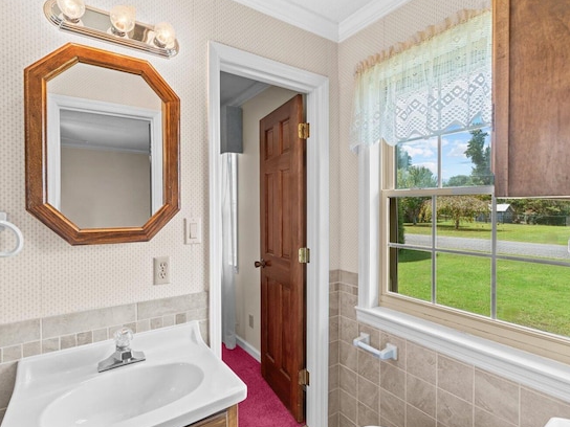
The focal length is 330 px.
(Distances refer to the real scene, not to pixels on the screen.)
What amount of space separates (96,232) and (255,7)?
132cm

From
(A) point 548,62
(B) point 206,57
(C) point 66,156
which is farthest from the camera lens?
(B) point 206,57

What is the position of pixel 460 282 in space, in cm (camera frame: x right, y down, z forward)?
(82, 32, 160)

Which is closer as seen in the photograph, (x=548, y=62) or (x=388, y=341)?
(x=548, y=62)

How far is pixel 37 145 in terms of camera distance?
115 centimetres

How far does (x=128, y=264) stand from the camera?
1344 millimetres

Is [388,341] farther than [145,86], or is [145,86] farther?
[388,341]

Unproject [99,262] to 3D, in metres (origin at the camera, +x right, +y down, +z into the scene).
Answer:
(-0.73, 0.19, 1.28)

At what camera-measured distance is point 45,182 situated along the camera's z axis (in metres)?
1.17

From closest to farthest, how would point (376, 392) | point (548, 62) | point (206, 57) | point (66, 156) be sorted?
point (548, 62) → point (66, 156) → point (206, 57) → point (376, 392)

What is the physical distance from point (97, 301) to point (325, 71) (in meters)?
1.68

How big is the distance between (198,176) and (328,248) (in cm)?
90

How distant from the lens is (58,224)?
1180mm

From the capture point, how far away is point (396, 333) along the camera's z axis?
171 cm

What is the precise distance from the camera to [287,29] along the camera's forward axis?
1812 mm

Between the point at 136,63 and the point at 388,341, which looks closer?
the point at 136,63

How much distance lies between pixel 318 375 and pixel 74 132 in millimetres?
1796

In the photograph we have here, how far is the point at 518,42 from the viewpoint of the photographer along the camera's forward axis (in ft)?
1.47

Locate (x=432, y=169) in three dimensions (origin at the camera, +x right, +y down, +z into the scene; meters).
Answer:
(0.73, -0.22, 1.69)

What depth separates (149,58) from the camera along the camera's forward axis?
138cm

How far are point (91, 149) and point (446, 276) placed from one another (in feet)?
5.48

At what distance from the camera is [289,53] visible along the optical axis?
6.00 feet

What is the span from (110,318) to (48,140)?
0.71 meters
